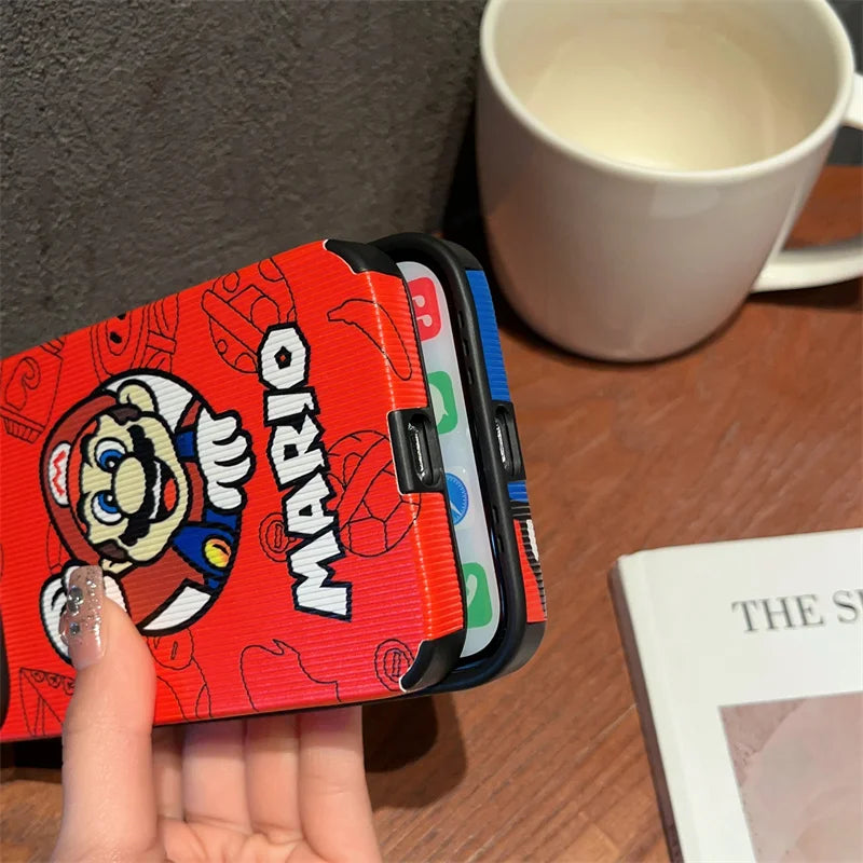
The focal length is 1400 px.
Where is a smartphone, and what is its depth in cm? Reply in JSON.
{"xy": [476, 454], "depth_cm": 24.2}
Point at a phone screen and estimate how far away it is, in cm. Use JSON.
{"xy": [456, 455], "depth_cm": 24.2}
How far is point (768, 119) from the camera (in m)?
0.306
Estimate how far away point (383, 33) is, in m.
0.291
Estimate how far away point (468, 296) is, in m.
0.244
